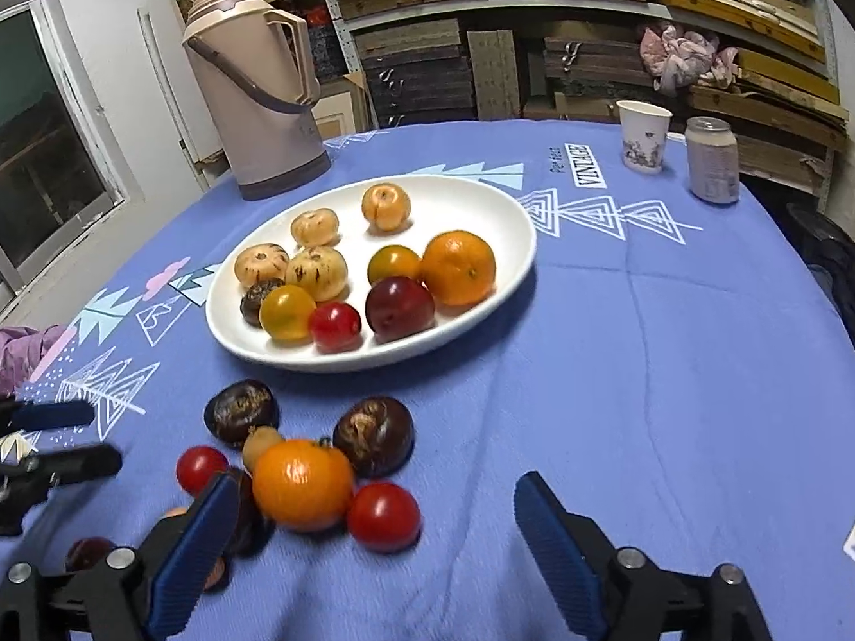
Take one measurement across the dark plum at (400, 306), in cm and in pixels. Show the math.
Actual size ≈ 3.9 cm
Edge pixels: (366, 317), (431, 296)
Size in pixels = √((431 − 366)² + (317 − 296)²) = 68 px
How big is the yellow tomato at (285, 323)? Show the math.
Actual size ≈ 4.1 cm
Edge pixels: (283, 346), (290, 284)
Size in pixels = √((290 − 283)² + (346 − 284)²) = 62 px
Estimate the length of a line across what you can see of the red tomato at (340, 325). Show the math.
Actual size ≈ 3.1 cm
Edge pixels: (311, 331), (361, 322)
Size in pixels = √((361 − 311)² + (331 − 322)²) = 51 px
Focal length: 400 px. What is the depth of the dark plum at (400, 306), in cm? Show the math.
Depth = focal length × actual size / size in pixels = 400 × 3.9 / 68 = 22.9 cm
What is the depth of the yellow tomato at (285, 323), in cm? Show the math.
Depth = focal length × actual size / size in pixels = 400 × 4.1 / 62 = 26.5 cm
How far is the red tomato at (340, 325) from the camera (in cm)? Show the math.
Depth = focal length × actual size / size in pixels = 400 × 3.1 / 51 = 24.3 cm
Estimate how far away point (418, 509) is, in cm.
15.9
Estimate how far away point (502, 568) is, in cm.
14.4
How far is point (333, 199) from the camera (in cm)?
37.3
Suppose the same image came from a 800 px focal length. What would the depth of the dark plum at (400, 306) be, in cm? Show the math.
Depth = focal length × actual size / size in pixels = 800 × 3.9 / 68 = 45.9 cm
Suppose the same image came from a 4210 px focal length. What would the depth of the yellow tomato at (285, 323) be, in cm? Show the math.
Depth = focal length × actual size / size in pixels = 4210 × 4.1 / 62 = 278.4 cm
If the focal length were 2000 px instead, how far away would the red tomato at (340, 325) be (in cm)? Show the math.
Depth = focal length × actual size / size in pixels = 2000 × 3.1 / 51 = 121.6 cm
